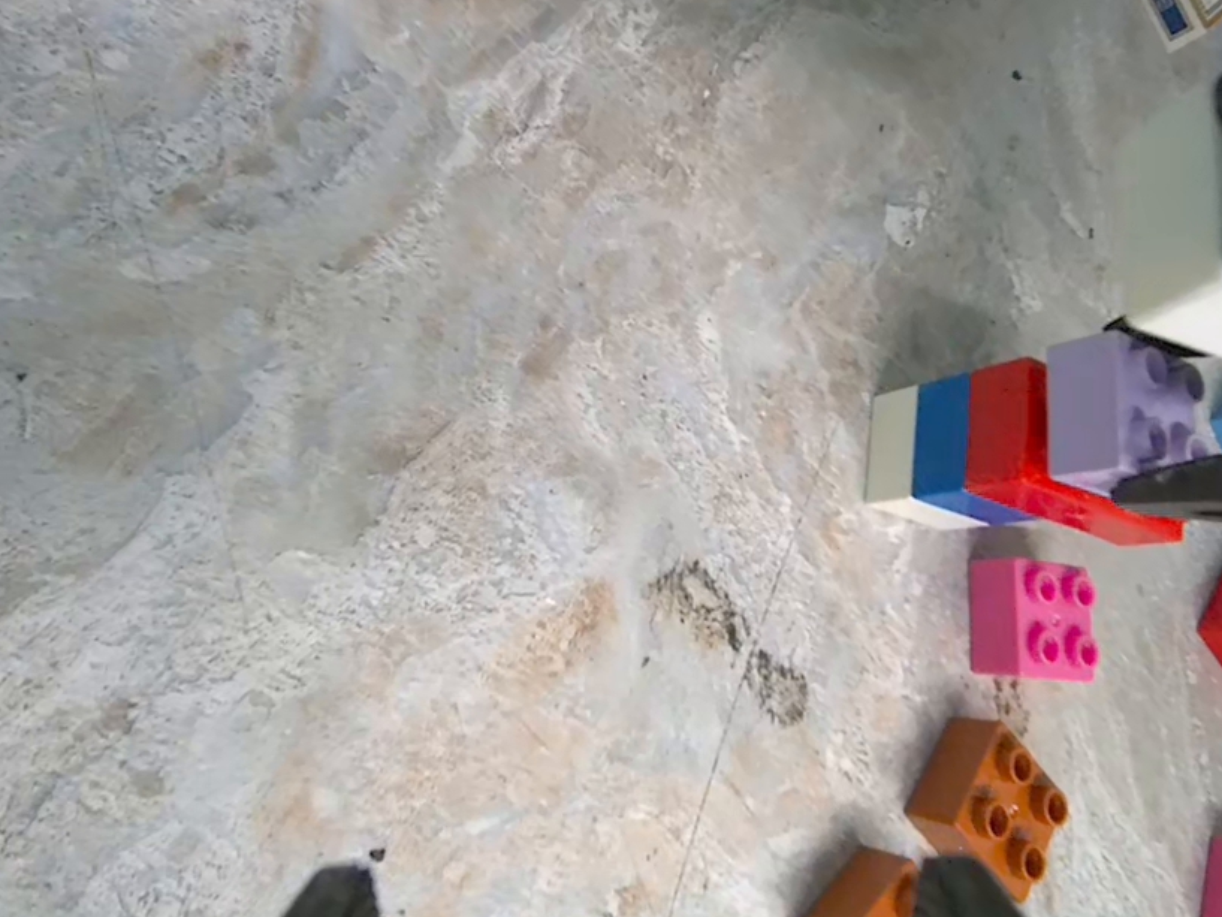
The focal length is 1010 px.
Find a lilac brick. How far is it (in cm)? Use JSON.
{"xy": [1124, 395], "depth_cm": 24.4}
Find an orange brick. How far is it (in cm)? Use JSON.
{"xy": [983, 807], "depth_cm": 27.1}
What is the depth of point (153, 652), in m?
0.203
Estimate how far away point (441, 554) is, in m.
0.235
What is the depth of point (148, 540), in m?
0.207
